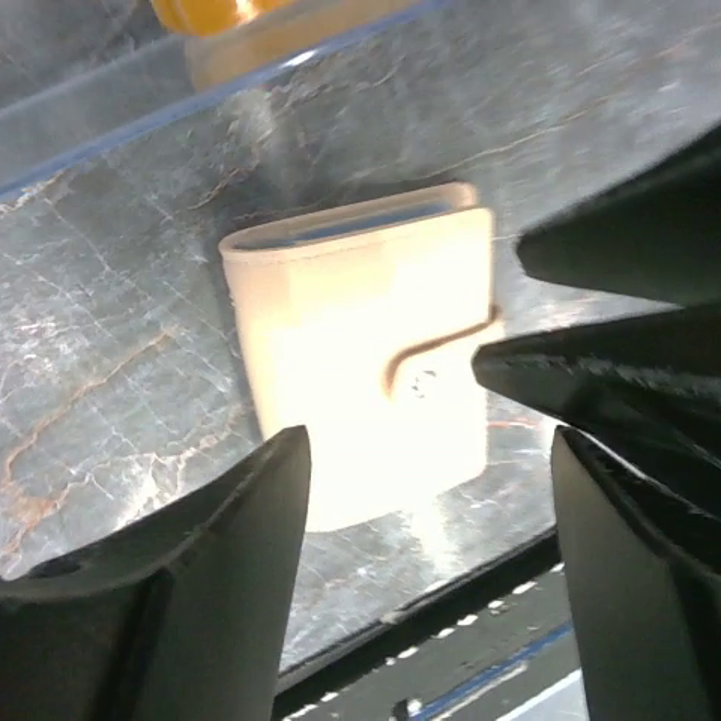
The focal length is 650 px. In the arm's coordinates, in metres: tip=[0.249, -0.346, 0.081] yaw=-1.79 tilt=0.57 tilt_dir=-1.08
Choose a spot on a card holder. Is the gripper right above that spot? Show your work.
Card holder: pixel (368, 314)
Going straight down, the gripper lands at: (352, 345)
Offset right in the image ~ 0.005 m
Offset up in the image ~ 0.009 m
Image right, in the arm's axes = (cos(yaw), sin(yaw)) = (cos(-1.79), sin(-1.79)) = (-0.217, -0.976)
Image up, in the arm's axes = (-sin(yaw), cos(yaw)) = (0.976, -0.217)
Move = offset right * image right + offset up * image up = 0.005 * (-0.217, -0.976) + 0.009 * (0.976, -0.217) = (0.008, -0.007) m
New position = tip + move = (0.249, -0.346) + (0.008, -0.007) = (0.257, -0.353) m
Distance to move = sqrt(0.008**2 + (-0.007)**2) = 0.011 m
Lined up (within 0.02 m)? 0.011 < 0.02, so yes
